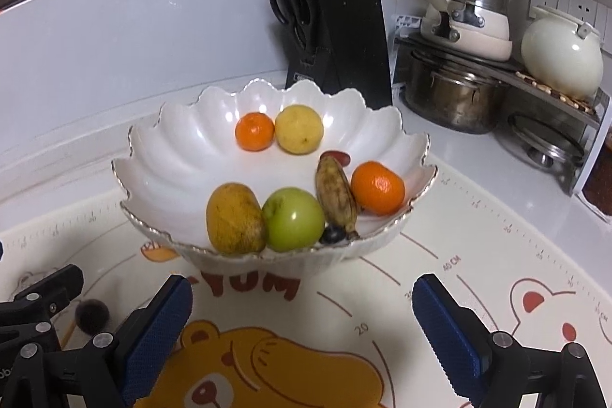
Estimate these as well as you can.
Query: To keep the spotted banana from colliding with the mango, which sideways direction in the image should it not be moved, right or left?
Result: left
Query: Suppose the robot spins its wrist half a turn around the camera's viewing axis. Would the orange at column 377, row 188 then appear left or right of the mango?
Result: left
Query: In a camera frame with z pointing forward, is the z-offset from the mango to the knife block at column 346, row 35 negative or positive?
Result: positive
